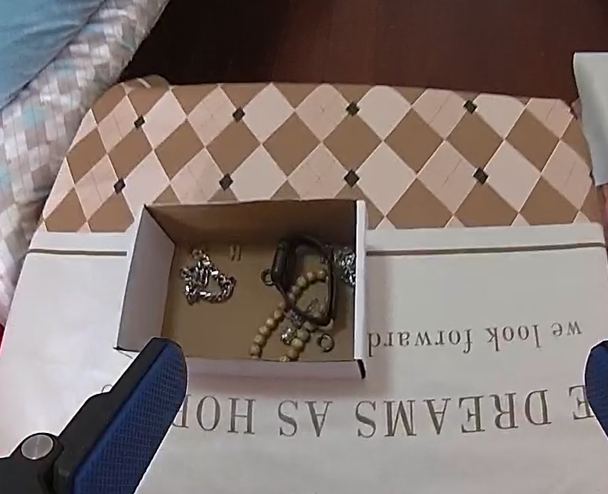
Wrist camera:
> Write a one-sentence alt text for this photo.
Seen from above between two blue-padded gripper fingers, a small open box of chains and beads sits on a surface with upside-down lettering and a diamond pattern.
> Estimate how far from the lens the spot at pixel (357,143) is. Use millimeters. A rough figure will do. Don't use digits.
four hundred sixty-three millimetres
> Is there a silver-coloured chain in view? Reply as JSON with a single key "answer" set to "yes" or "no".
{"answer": "yes"}
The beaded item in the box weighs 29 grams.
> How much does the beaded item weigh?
29 grams
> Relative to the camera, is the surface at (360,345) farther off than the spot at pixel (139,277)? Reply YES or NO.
NO
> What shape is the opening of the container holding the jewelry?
The opening is roughly rectangular.
